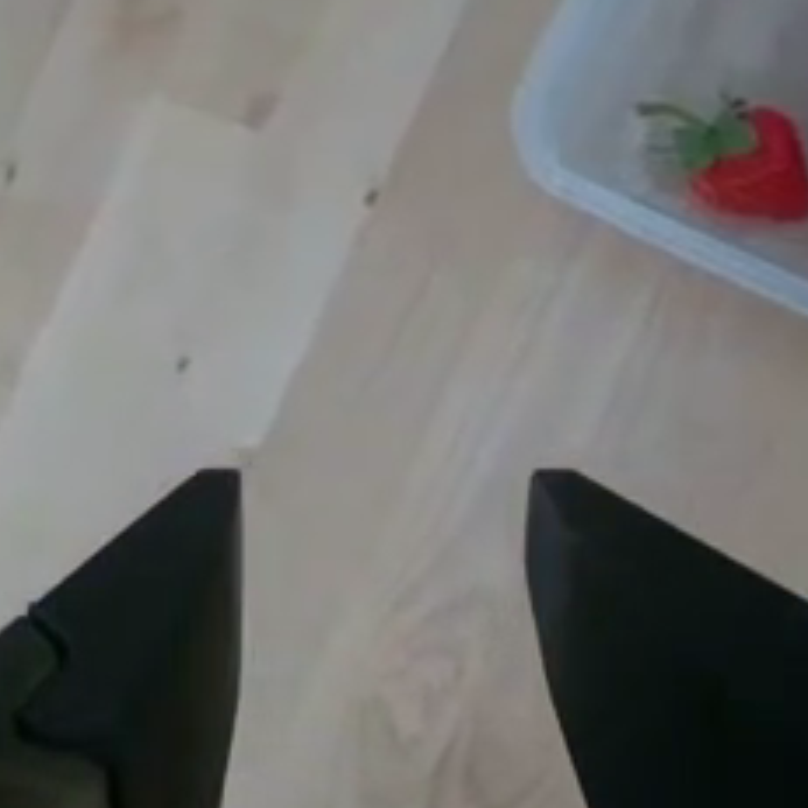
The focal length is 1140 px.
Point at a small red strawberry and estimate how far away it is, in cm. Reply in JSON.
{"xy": [736, 148], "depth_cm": 31.0}
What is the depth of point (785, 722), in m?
0.061
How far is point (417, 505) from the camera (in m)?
0.353
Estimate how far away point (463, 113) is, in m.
0.366
